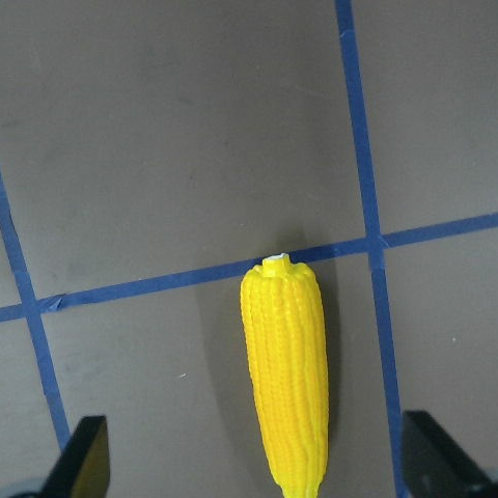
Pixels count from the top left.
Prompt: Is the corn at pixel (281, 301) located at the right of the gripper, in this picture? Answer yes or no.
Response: yes

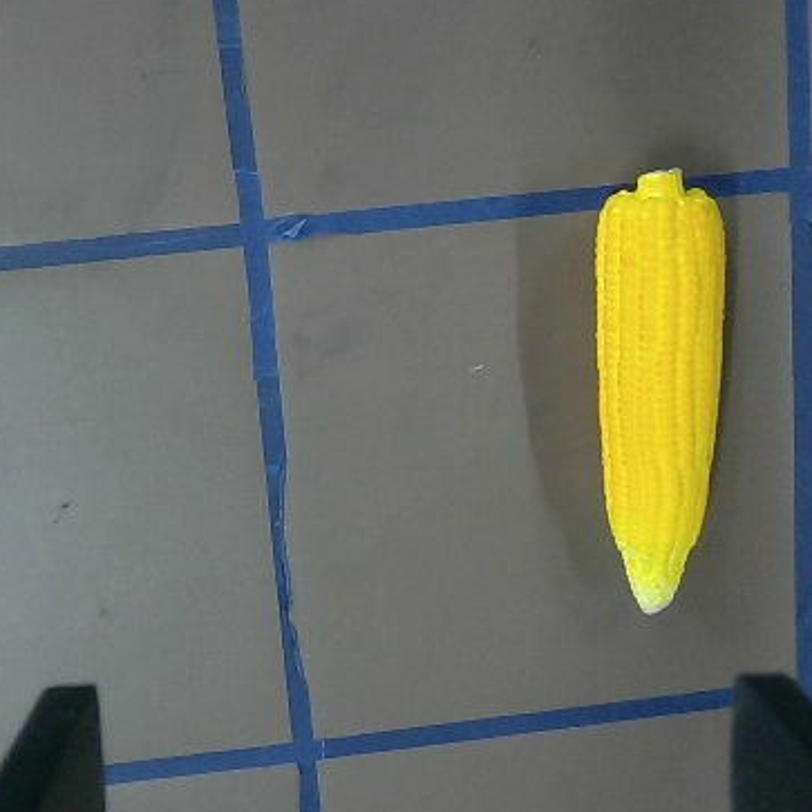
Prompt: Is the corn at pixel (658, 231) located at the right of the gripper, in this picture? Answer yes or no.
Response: yes

